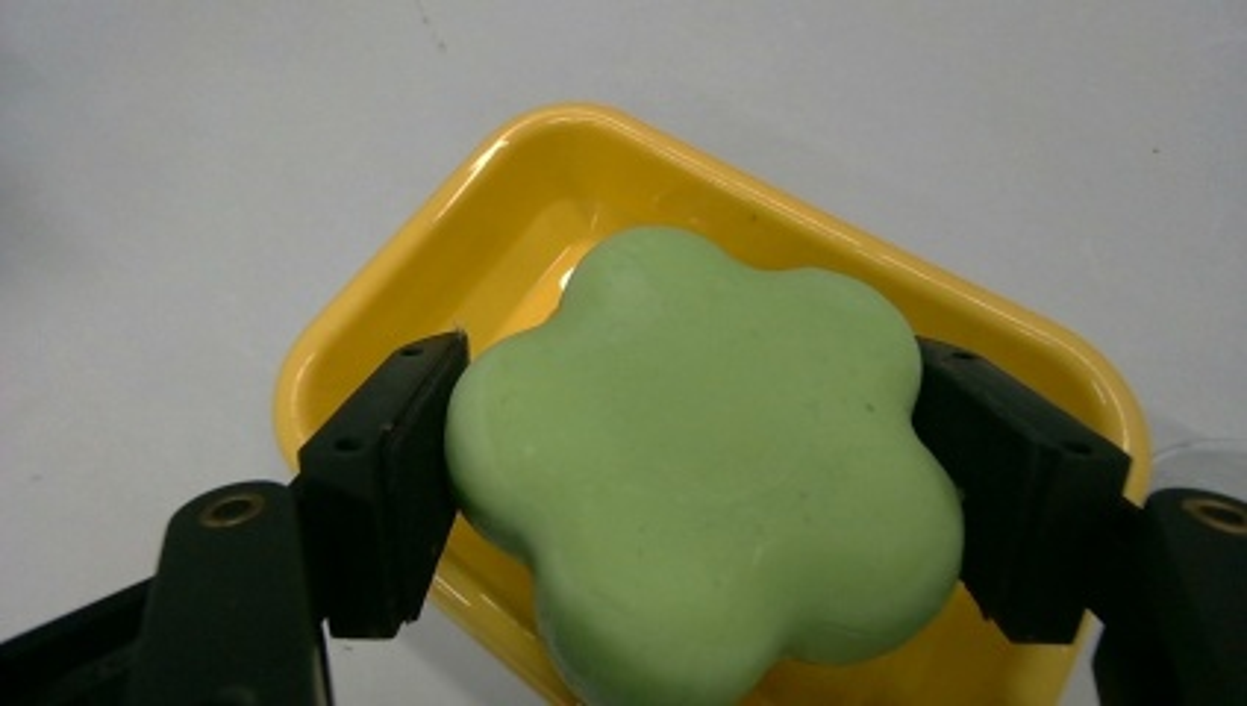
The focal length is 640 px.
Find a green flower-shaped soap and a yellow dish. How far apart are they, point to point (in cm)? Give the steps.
Green flower-shaped soap: pixel (695, 466), depth ≈ 7.0 cm
Yellow dish: pixel (577, 175), depth ≈ 14.0 cm
Offset across the image ≈ 5.4 cm
Depth offset = 14.0 - 7.0 = 7.0 cm
Total distance = √(offset across the image² + depth offset²) = √(5.4² + 7.0²) = 8.8 cm
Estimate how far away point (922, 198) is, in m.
0.158
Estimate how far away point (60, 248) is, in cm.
17.7
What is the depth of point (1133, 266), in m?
0.146
